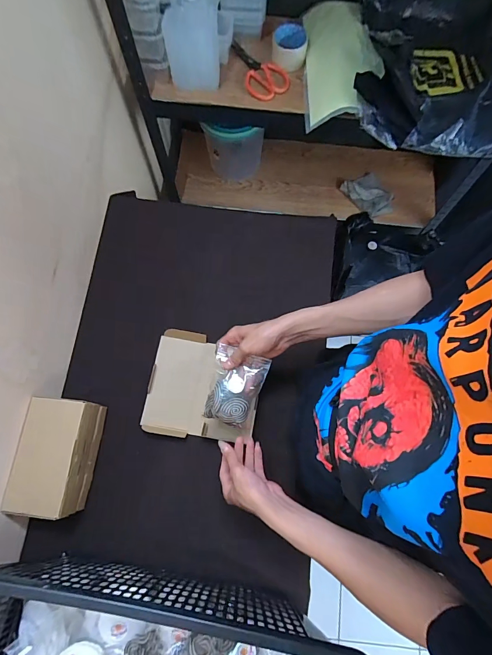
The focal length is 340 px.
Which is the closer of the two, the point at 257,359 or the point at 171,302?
the point at 257,359

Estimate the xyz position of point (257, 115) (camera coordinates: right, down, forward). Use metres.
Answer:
(0.029, -0.506, 0.909)

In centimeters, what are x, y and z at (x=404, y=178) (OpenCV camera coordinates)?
(55.7, -50.6, 126.2)

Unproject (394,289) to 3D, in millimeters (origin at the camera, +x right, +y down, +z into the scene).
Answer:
(221, -50, 513)

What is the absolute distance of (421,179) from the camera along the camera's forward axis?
4.102 feet

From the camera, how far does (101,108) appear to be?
2.970ft

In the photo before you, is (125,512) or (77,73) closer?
(125,512)

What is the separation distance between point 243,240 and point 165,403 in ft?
1.395

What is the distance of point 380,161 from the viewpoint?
1293 millimetres

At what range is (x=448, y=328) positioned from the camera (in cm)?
29.2

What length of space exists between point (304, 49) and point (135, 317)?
2.465 ft

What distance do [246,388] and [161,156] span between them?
83.3cm

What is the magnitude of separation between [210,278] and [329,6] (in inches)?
28.52

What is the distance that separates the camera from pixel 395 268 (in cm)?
119.9

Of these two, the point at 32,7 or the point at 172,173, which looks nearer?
the point at 32,7

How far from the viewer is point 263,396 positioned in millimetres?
709

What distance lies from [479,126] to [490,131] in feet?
0.092

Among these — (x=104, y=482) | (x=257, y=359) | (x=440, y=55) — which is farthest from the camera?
(x=440, y=55)

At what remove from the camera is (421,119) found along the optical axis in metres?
0.816

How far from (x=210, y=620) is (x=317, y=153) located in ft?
4.486

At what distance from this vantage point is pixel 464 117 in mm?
800

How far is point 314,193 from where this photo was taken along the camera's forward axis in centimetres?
123.7

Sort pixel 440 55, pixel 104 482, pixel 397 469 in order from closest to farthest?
1. pixel 397 469
2. pixel 104 482
3. pixel 440 55
